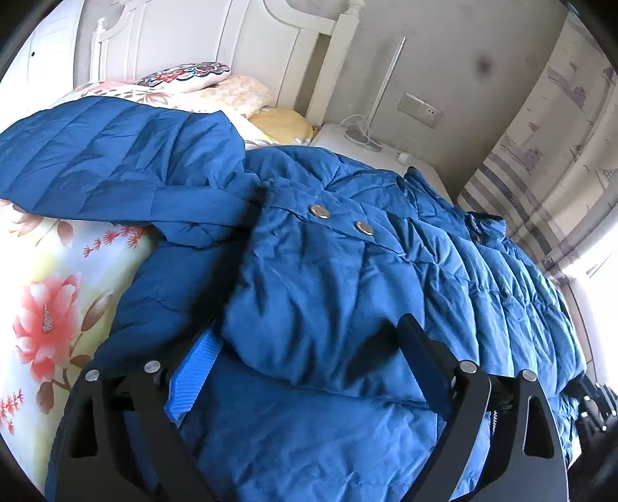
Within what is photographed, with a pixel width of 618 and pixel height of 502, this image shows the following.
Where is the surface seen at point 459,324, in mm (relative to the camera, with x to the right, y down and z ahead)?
(90, 41, 120)

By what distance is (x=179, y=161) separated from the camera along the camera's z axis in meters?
0.17

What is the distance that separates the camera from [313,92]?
0.75 m

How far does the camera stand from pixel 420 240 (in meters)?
0.17

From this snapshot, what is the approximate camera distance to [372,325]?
110 millimetres

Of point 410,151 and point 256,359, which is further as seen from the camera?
point 410,151

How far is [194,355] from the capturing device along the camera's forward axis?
7.7 cm

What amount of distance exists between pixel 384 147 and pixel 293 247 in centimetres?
85.7

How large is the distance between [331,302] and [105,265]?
15.1 centimetres

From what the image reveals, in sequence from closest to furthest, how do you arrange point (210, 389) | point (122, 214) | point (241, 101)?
point (210, 389)
point (122, 214)
point (241, 101)

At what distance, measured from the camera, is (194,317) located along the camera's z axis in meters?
0.12

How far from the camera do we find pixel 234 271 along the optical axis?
0.14 meters

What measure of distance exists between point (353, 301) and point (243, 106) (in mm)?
748

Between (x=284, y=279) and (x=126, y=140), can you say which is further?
(x=126, y=140)

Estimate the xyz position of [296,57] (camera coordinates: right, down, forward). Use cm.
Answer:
(-5.1, -72.0, 64.3)

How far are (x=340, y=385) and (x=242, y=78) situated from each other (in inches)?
37.90

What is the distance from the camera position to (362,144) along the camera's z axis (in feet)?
2.52

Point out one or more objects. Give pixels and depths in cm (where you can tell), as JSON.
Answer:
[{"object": "striped curtain", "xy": [541, 155]}, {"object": "large blue quilted jacket", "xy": [348, 278], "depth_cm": 12.0}, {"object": "white headboard", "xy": [247, 58], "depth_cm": 64.6}, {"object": "white nightstand", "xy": [386, 155], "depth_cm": 77.8}, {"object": "floral bedsheet", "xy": [50, 301]}]
